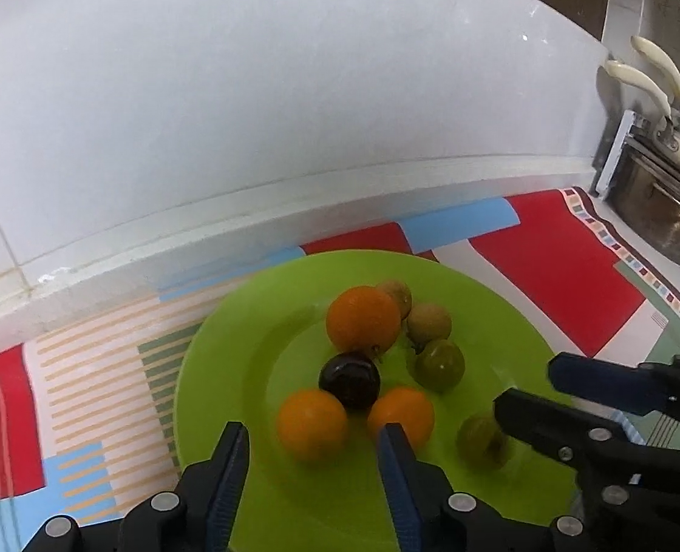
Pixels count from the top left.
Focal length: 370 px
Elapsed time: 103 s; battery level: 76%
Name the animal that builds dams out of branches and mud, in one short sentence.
The beaver builds dams out of branches and mud.

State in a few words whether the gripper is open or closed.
The gripper is open.

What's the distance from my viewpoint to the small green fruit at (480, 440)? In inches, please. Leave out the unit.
6.0

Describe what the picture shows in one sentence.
Black gripper fingers reach over a green plate holding orange, dark and greenish round fruits, set on a colorful patterned covering beside a pale wall.

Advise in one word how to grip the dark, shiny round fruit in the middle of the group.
Gently

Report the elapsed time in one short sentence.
The elapsed time is 103 s.

